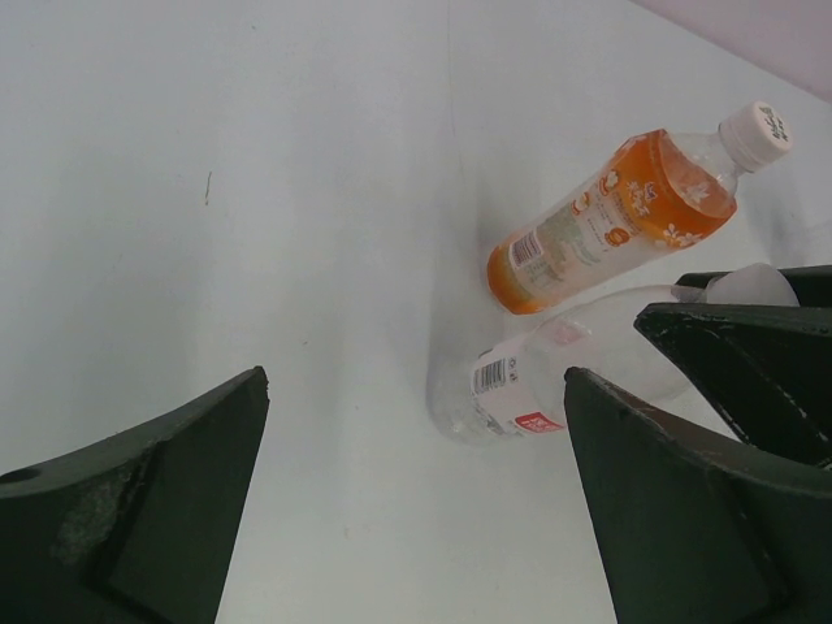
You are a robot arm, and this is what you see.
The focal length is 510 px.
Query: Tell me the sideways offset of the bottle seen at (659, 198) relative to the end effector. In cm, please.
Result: 13.1 centimetres right.
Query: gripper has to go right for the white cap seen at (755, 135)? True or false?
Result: True.
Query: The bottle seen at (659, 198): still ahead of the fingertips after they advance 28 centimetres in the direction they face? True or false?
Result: False.
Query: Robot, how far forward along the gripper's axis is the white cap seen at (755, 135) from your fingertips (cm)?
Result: 13.4 centimetres.
